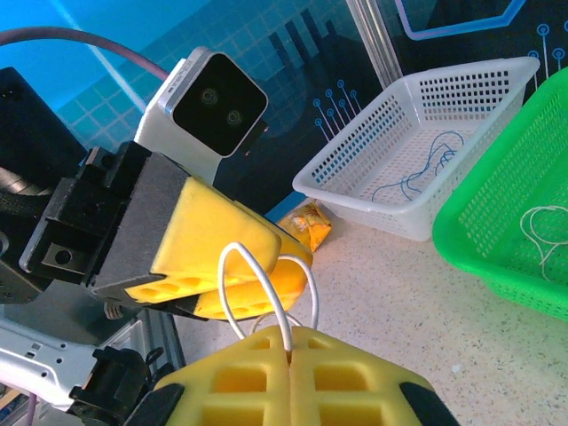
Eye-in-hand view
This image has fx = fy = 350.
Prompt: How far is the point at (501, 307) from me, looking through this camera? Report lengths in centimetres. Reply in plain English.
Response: The point at (501, 307) sits about 37.4 centimetres away.

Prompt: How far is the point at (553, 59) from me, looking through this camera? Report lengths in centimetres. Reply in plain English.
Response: The point at (553, 59) sits about 52.5 centimetres away.

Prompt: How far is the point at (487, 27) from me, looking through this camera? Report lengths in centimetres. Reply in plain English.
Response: The point at (487, 27) sits about 57.5 centimetres away.

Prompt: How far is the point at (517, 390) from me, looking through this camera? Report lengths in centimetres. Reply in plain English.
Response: The point at (517, 390) sits about 31.4 centimetres away.

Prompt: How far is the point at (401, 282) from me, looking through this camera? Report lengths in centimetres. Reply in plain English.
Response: The point at (401, 282) sits about 46.5 centimetres away.

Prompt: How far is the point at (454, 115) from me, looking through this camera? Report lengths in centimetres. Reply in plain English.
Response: The point at (454, 115) sits about 64.8 centimetres away.

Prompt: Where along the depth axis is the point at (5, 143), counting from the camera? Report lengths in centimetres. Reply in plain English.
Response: That's 17.0 centimetres.

